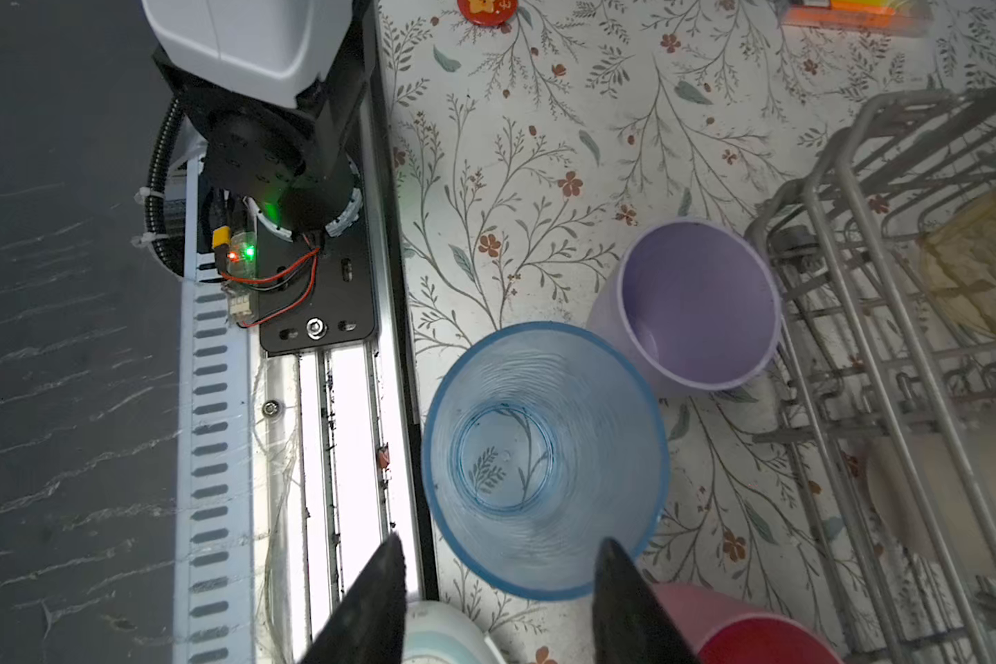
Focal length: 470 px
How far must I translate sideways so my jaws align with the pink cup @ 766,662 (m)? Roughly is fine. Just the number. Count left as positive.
-0.12
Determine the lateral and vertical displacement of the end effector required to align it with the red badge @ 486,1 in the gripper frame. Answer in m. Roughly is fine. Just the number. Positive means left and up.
(0.01, 0.12)
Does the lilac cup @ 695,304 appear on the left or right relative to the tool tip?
right
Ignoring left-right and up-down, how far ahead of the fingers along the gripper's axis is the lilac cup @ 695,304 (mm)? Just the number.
167
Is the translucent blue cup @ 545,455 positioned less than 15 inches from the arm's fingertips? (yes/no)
yes
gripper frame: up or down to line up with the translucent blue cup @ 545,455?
down
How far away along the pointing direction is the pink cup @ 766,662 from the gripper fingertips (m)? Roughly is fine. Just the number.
0.05
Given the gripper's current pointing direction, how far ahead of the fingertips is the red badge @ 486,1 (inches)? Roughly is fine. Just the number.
15
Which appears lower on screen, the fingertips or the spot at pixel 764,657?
the spot at pixel 764,657
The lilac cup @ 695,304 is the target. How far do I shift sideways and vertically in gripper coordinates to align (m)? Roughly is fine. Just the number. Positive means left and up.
(-0.11, -0.03)
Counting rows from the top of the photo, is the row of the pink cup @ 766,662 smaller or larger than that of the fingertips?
larger
